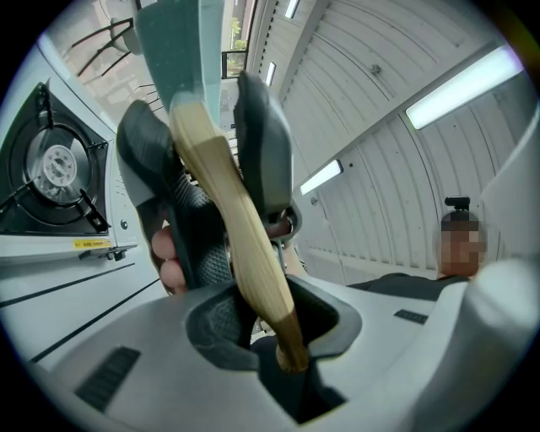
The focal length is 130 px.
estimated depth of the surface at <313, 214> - 112.5 inches
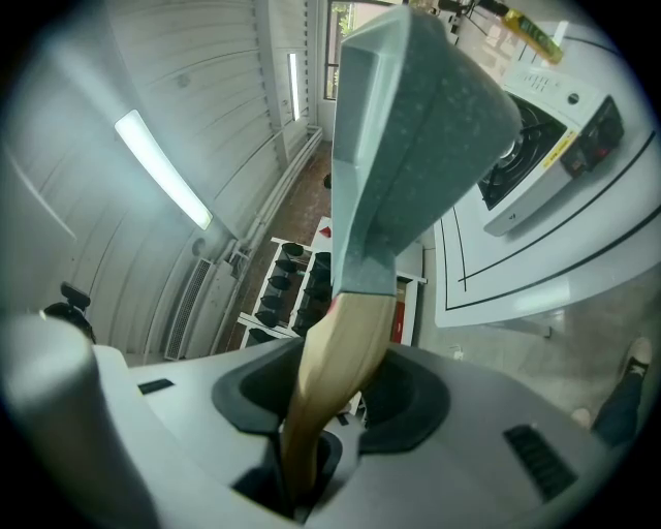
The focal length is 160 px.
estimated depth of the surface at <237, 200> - 82.4 inches
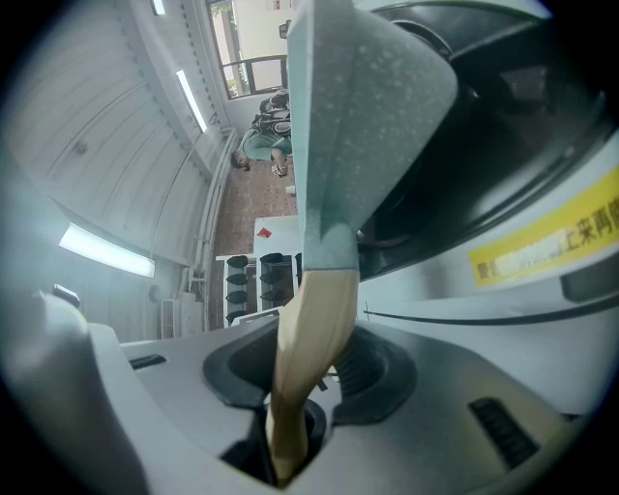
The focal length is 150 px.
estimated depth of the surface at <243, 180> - 114.8 inches
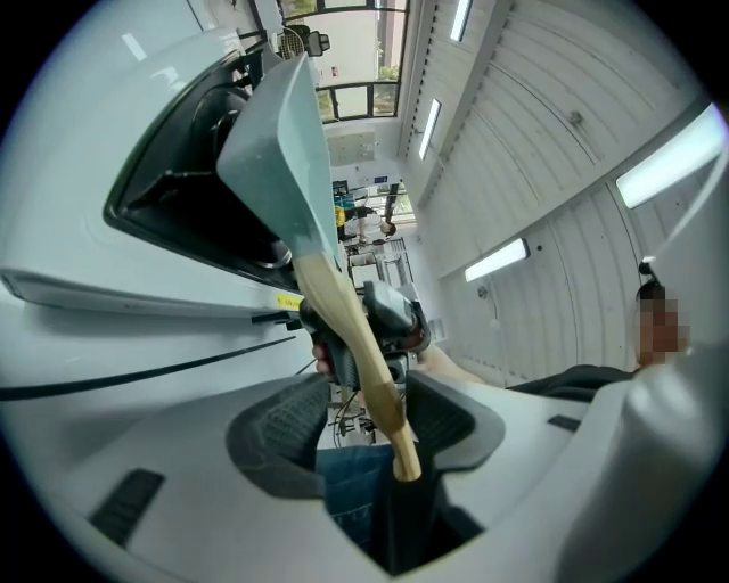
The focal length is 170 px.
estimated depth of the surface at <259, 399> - 2.4 inches
